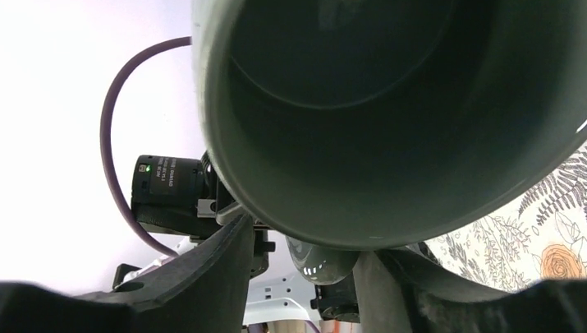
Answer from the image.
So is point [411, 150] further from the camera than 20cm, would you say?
no
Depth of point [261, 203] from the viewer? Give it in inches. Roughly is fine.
3in
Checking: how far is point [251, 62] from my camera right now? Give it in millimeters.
119mm
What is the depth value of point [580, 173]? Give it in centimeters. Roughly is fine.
24cm
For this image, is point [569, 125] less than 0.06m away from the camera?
no
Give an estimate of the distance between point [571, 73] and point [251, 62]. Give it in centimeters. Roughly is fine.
9cm
